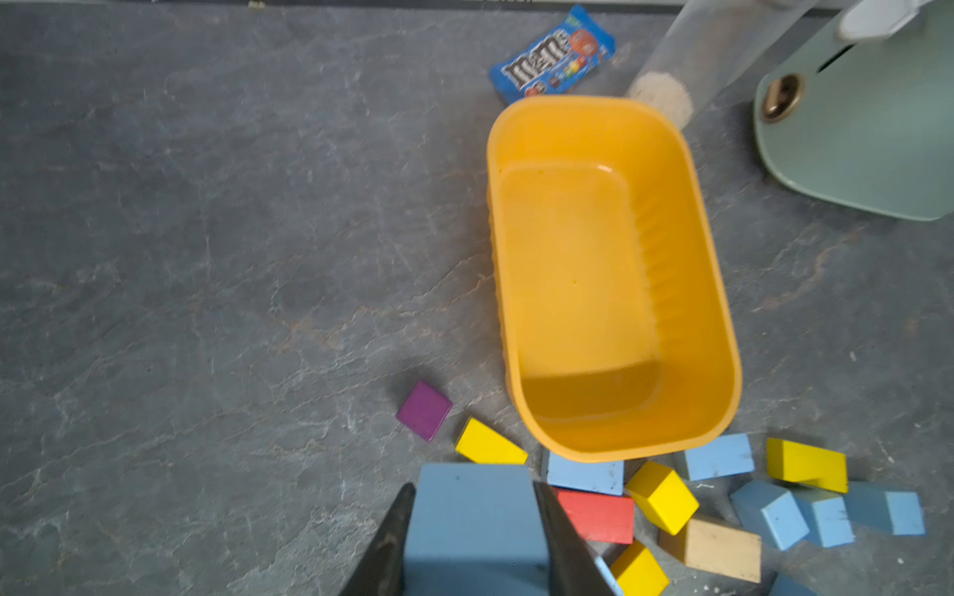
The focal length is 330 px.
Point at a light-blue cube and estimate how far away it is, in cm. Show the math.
Position in the image: (568, 475)
Edge pixels: (543, 468), (623, 478)
Apparent span = √((623 − 543)² + (478 − 468)²) = 81 px
Actual span ≈ 6.3 cm
Depth = focal length × actual span ÷ apparent span = 330 × 6.3 ÷ 81 = 25.7 cm
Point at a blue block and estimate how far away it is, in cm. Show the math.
Position in the image: (475, 547)
Edge pixels: (408, 529), (543, 529)
Apparent span = 543 − 408 = 135 px
Actual span ≈ 2.9 cm
Depth = focal length × actual span ÷ apparent span = 330 × 2.9 ÷ 135 = 7.1 cm
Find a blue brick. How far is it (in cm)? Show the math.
Position in the image: (820, 503)
Edge pixels: (805, 520), (845, 509)
Apparent span = √((845 − 805)² + (520 − 509)²) = 41 px
Actual span ≈ 3.3 cm
Depth = focal length × actual span ÷ apparent span = 330 × 3.3 ÷ 41 = 26.6 cm
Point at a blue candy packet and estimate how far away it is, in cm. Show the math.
Position in the image: (574, 48)
Edge pixels: (537, 39), (571, 86)
Apparent span = √((571 − 537)² + (86 − 39)²) = 58 px
Actual span ≈ 5.7 cm
Depth = focal length × actual span ÷ apparent span = 330 × 5.7 ÷ 58 = 32.4 cm
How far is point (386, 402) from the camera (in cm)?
25.3
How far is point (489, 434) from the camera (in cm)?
24.7
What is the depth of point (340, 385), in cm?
25.1
